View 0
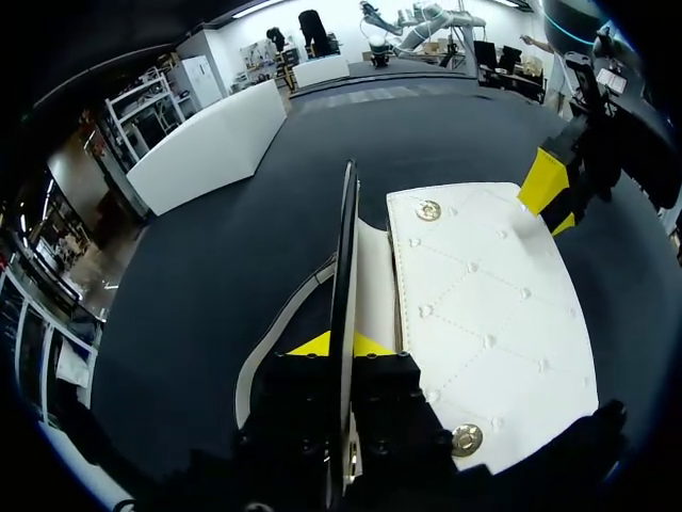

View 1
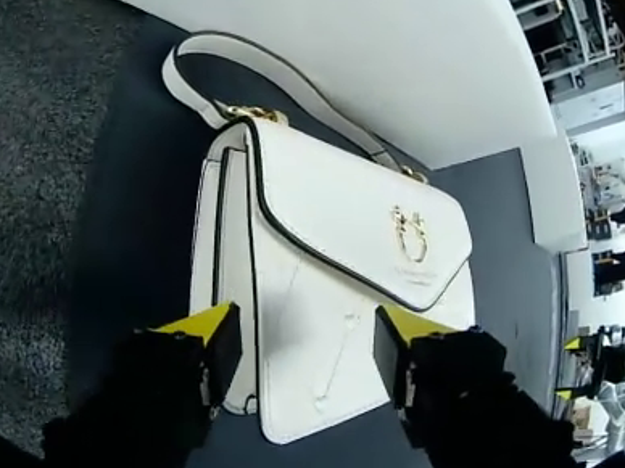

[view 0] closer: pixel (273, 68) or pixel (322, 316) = pixel (322, 316)
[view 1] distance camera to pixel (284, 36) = 166 millimeters
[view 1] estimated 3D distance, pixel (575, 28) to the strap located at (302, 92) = 4116 millimeters
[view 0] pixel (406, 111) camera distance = 470 millimeters
